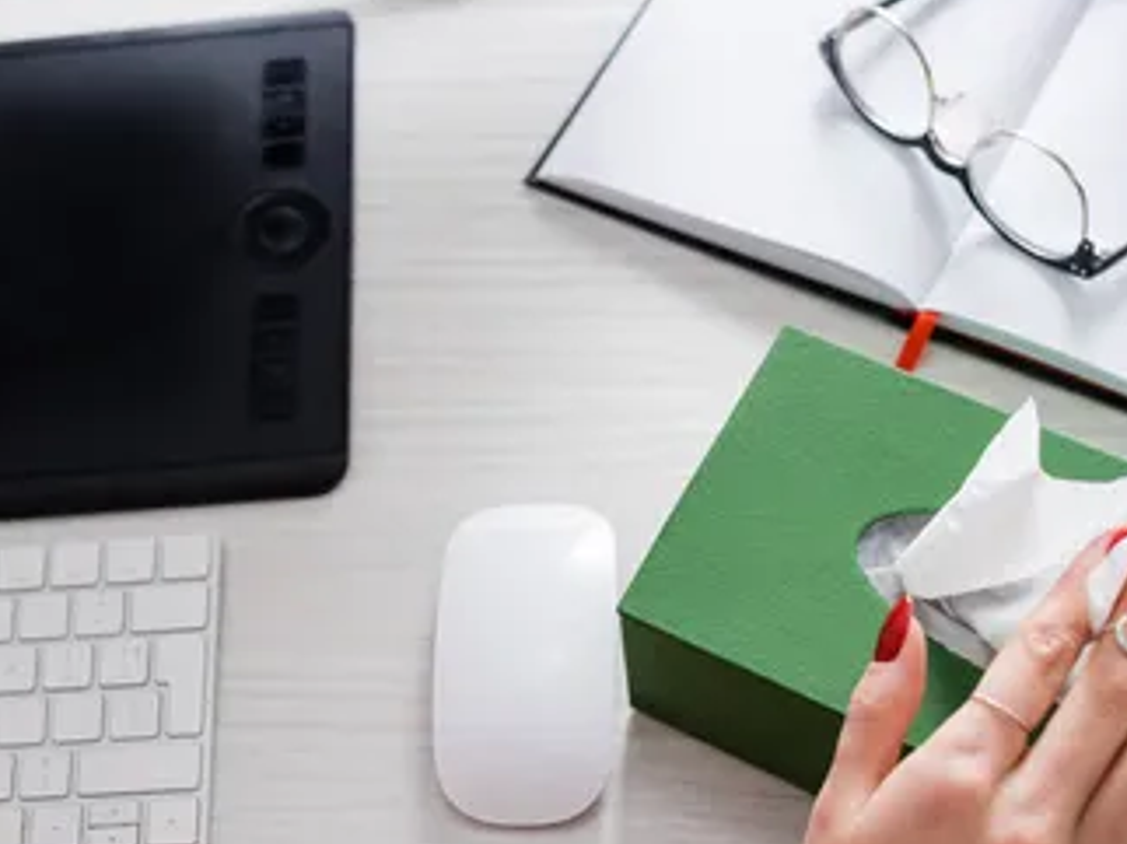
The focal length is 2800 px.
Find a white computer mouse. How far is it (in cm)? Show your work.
Location: (526, 667)
Opposite edges: (519, 824), (533, 509)
Span in pixels = √((533 − 519)² + (824 − 509)²) = 315 px
Actual span ≈ 10.9 cm
Distance = focal length × actual span / span in pixels = 2800 × 10.9 / 315 = 96.9 cm
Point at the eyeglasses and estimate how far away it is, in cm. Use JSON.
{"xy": [1006, 155], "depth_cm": 104.0}
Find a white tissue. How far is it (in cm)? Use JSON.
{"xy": [1023, 541], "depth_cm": 90.0}
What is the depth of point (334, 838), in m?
0.969
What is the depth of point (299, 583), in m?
1.016
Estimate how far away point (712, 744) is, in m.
0.965
